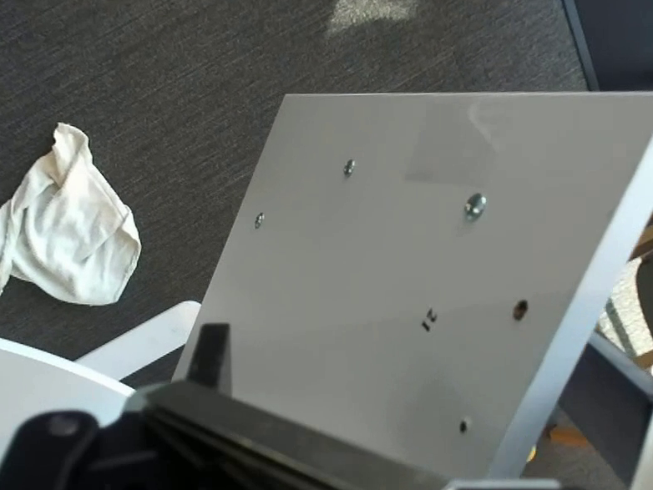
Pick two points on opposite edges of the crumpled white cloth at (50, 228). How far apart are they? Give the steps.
Actual span: about 27.2 cm
Opposite edges: (13, 193), (120, 294)
Span in the image = sqrt((120 - 13)^2 + (294 - 193)^2) = 147 px
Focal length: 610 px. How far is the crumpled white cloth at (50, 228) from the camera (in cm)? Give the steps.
Distance = focal length * actual span / span in the image = 610 * 27.2 / 147 = 112.9 cm
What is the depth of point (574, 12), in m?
1.29
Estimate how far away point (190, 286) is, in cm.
128.7
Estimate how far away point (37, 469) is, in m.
0.10
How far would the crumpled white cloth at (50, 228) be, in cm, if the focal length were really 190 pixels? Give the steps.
Distance = focal length * actual span / span in the image = 190 * 27.2 / 147 = 35.2 cm
